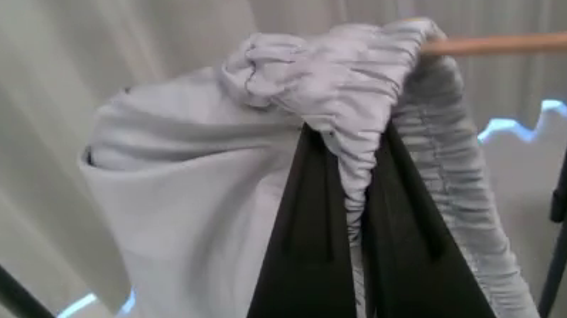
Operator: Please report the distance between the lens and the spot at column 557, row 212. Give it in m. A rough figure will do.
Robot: Maybe 0.76 metres.
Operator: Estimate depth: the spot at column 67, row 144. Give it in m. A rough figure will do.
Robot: 1.09 metres.
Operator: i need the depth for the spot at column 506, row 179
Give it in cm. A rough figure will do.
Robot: Around 143 centimetres.
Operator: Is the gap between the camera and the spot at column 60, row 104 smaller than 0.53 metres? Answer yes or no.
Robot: no
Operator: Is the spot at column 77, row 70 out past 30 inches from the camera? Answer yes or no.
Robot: yes
